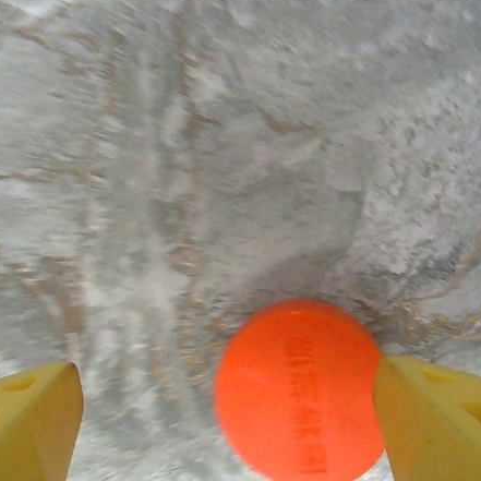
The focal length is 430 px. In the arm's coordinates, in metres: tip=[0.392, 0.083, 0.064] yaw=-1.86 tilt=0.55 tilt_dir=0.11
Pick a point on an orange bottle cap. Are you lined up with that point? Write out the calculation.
Orange bottle cap: pixel (300, 388)
Spot straight below the gripper: (251, 348)
Gap right in the image ~ 0.014 m
Gap up in the image ~ -0.011 m
Image right, in the arm's axes = (cos(yaw), sin(yaw)) = (cos(-1.86), sin(-1.86)) = (-0.285, -0.958)
Image up, in the arm's axes = (-sin(yaw), cos(yaw)) = (0.958, -0.285)
Move = gap right * image right + gap up * image up = 0.014 * (-0.285, -0.958) + (-0.011) * (0.958, -0.285) = (-0.015, -0.010) m
Target = tip + move = (0.392, 0.083) + (-0.015, -0.010) = (0.377, 0.073) m
Distance to move = sqrt((-0.015)**2 + (-0.010)**2) = 0.018 m
Lined up (within 0.02 m)? 0.018 < 0.02, so yes
